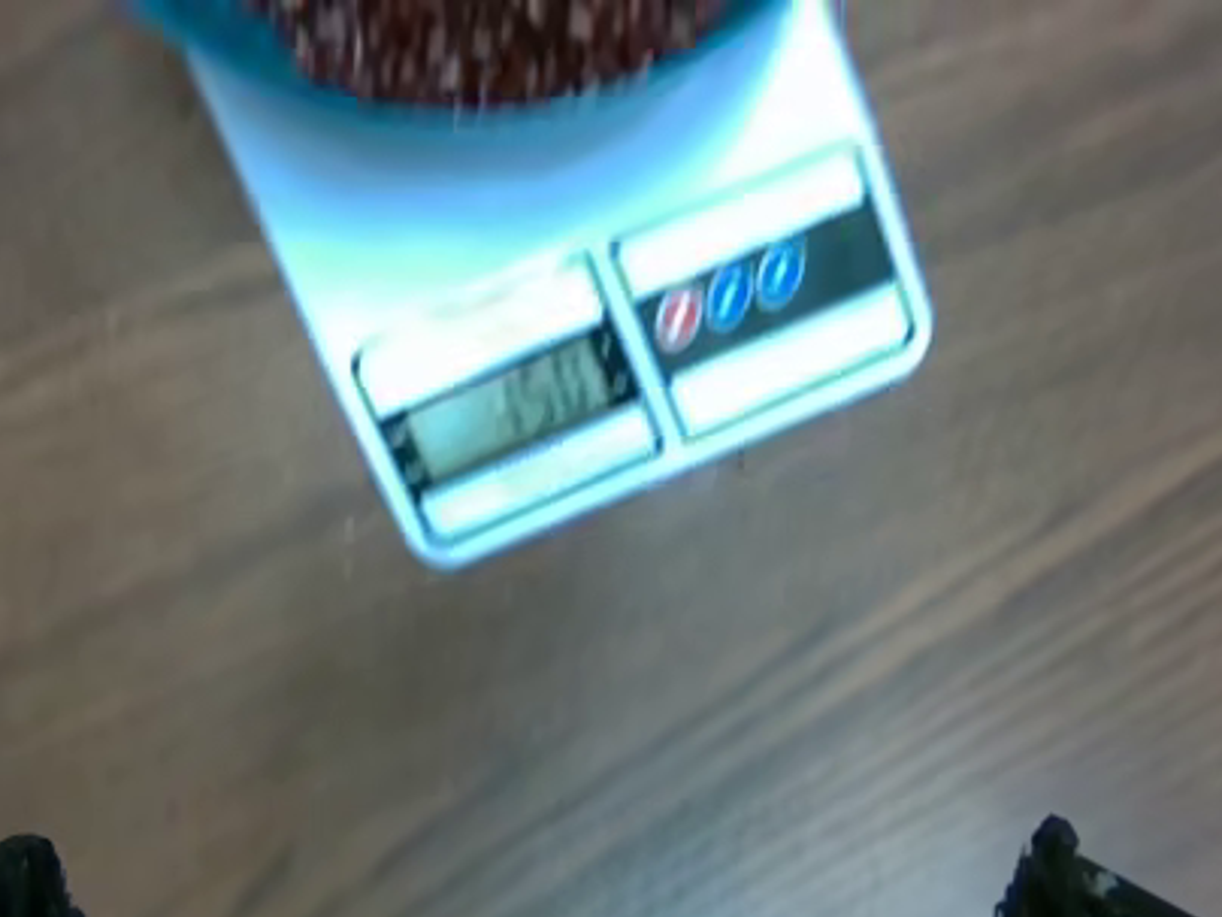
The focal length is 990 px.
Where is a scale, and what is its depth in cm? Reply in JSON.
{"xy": [600, 276], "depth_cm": 25.5}
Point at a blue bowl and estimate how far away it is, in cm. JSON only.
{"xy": [237, 46], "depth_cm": 19.6}
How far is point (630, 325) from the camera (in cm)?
25.9
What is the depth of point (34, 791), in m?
0.292
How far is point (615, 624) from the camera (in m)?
0.288
